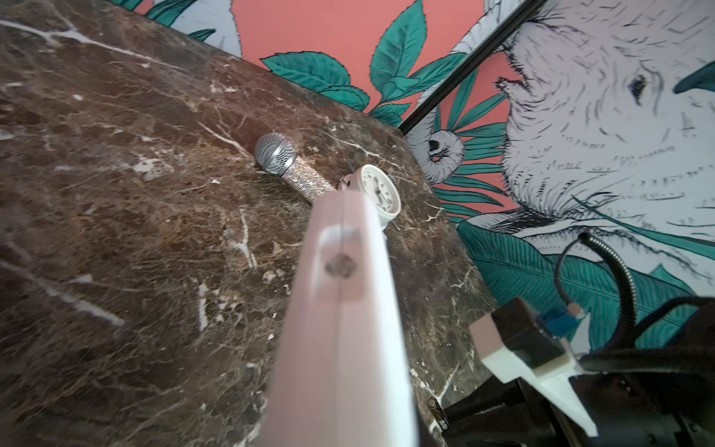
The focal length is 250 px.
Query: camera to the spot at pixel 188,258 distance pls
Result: 23.8 centimeters
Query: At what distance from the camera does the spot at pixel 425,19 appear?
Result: 59.6 centimeters
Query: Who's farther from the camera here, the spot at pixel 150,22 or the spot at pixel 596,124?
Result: the spot at pixel 596,124
